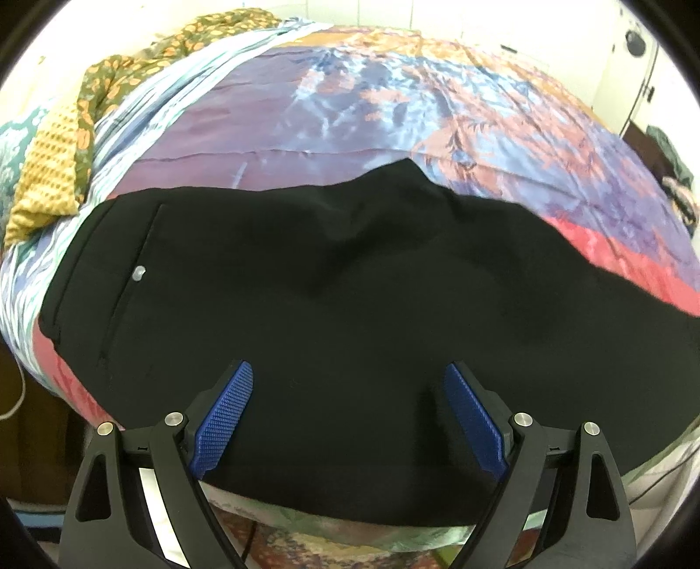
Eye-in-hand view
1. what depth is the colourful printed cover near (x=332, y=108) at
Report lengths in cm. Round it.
29 cm
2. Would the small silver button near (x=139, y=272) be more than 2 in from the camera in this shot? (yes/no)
Yes
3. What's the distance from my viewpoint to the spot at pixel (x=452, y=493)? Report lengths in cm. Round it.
9 cm
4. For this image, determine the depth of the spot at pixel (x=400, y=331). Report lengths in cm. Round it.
13 cm
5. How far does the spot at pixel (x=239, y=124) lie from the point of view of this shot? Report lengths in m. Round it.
0.27 m
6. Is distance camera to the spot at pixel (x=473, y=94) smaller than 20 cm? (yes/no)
No
